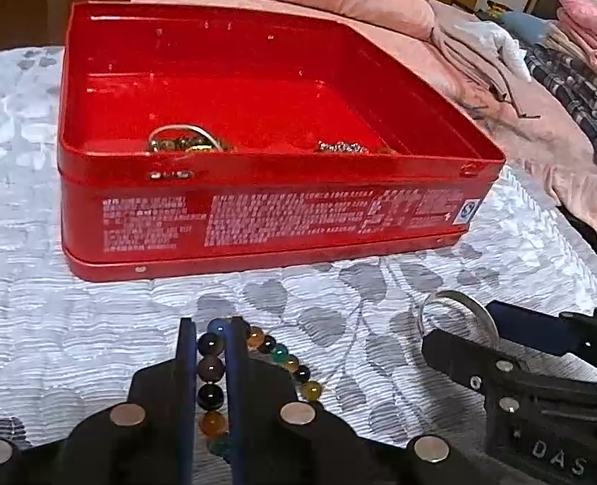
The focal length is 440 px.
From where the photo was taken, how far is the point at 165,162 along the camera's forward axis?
0.486 feet

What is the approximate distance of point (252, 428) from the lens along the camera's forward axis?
0.256 feet

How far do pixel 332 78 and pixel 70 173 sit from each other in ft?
1.06

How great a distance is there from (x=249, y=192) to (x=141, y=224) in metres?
0.04

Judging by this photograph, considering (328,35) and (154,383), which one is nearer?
(154,383)

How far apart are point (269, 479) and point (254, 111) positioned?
0.31 meters

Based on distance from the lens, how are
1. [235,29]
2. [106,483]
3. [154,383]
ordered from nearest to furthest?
[106,483]
[154,383]
[235,29]

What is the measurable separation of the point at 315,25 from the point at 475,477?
0.38 meters

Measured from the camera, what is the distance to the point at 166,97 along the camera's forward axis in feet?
1.04

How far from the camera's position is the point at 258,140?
30.7cm

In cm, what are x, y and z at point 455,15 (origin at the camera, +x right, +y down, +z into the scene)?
(78.6, -102.6, 174.4)

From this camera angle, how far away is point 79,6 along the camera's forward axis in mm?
262

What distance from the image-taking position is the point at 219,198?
0.559 ft

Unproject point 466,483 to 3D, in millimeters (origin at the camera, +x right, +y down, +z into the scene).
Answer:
(31, 41, 64)

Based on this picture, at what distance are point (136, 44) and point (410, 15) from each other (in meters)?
0.82

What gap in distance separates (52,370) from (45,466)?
0.303 feet

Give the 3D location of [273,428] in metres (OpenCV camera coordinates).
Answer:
(-0.004, 0.036, 0.079)

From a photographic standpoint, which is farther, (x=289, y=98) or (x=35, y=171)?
(x=289, y=98)

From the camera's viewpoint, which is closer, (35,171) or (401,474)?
(401,474)

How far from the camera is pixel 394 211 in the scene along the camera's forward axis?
0.734 ft

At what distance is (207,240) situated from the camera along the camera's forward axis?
185 millimetres

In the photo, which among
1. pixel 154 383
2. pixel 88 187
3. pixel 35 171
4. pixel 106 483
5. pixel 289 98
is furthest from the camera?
pixel 289 98

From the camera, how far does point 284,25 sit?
1.166 ft
